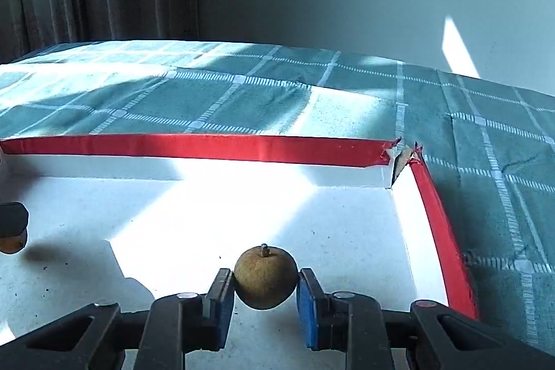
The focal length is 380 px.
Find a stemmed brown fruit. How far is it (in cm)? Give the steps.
Position in the image: (266, 277)
Edges: (255, 247), (275, 307)
Apparent size = √((275 − 255)² + (307 − 247)²) = 63 px
Real size ≈ 2.4 cm
Distance = focal length × real size / apparent size = 380 × 2.4 / 63 = 14.5 cm
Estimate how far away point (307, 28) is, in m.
1.072
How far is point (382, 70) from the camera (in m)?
0.473
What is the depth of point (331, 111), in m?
0.362
